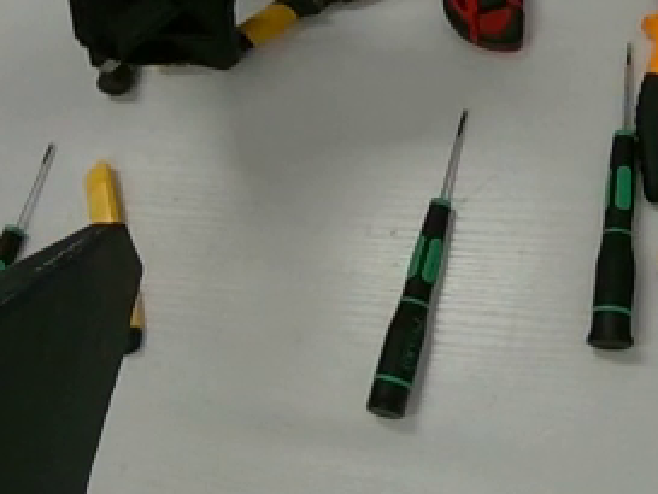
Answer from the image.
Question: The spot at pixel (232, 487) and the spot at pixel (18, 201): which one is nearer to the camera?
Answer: the spot at pixel (232, 487)

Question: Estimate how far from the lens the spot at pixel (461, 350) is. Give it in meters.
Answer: about 0.408 m

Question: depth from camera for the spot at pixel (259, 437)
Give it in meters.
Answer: about 0.425 m

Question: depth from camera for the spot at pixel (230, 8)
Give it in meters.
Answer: about 0.442 m

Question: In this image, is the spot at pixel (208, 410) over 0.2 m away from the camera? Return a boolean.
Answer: true

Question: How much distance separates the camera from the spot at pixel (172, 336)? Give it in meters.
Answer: about 0.455 m

